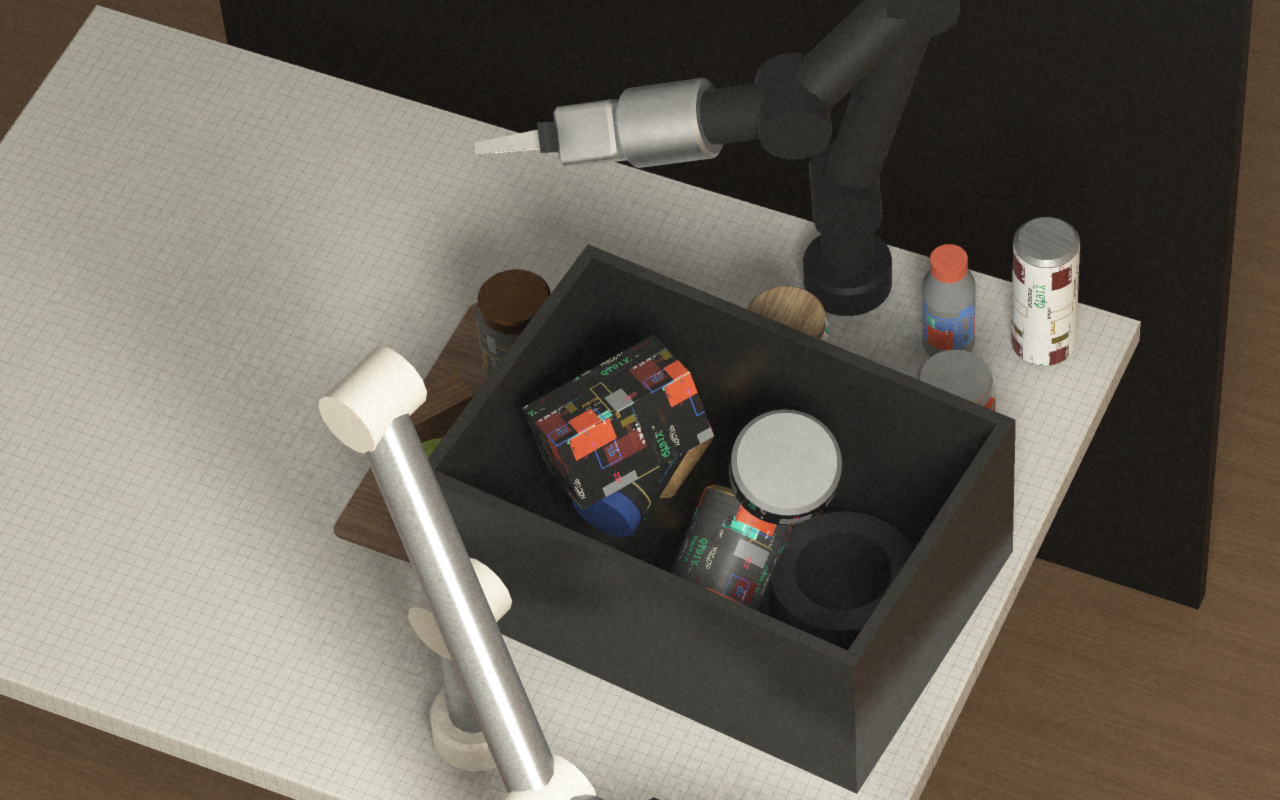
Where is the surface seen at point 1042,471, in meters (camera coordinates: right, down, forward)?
(0.324, 0.058, 3.585)

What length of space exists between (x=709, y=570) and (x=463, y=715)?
21.9cm

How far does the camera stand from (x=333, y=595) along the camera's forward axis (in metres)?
3.545

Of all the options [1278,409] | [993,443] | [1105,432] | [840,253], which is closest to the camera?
[993,443]

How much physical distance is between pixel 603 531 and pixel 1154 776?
0.887 metres

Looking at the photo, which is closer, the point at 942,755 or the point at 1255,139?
the point at 942,755

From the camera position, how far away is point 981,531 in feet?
11.267

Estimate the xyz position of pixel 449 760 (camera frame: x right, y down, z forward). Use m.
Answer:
(-0.147, 0.278, 3.430)

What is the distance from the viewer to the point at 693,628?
10.988 ft

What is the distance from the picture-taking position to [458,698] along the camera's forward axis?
3380mm

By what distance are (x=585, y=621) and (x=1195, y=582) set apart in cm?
102.6

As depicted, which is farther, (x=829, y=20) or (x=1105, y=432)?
(x=1105, y=432)

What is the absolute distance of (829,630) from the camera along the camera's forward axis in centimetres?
343.7

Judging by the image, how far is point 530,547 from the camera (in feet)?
11.118

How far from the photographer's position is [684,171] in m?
4.129

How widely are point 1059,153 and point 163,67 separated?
31.04 inches

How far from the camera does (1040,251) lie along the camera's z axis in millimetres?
3553
